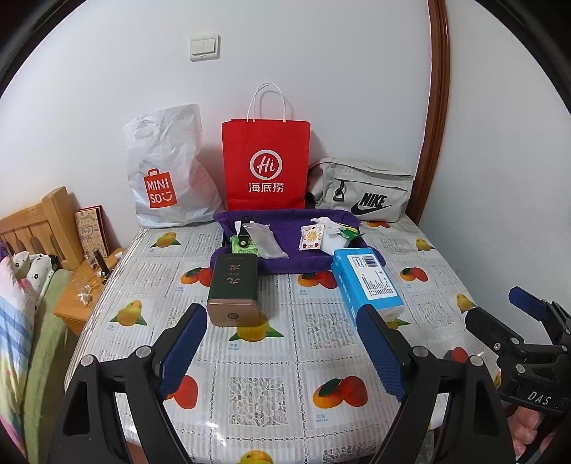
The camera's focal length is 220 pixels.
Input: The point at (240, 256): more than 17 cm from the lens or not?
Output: yes
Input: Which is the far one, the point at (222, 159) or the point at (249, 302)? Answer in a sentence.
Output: Between the point at (249, 302) and the point at (222, 159), the one that lies farther from the camera is the point at (222, 159).
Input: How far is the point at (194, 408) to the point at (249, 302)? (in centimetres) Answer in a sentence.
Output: The actual distance between the point at (194, 408) and the point at (249, 302) is close to 18.4 cm.
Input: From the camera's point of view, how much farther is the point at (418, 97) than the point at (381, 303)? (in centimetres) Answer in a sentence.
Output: Subtracting the depth of the point at (381, 303) from that of the point at (418, 97) gives 21.7 cm.
